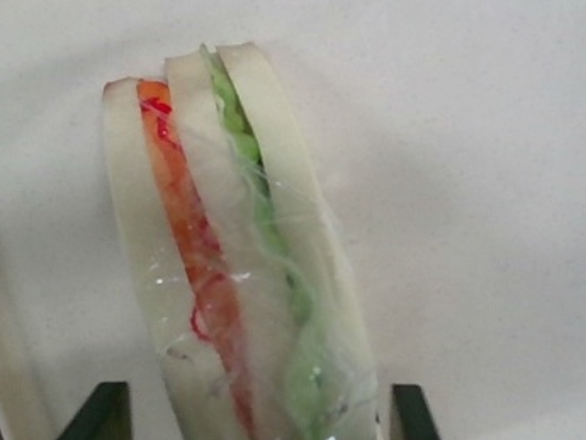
fingertip-to-tray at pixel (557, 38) distance	13.4cm.
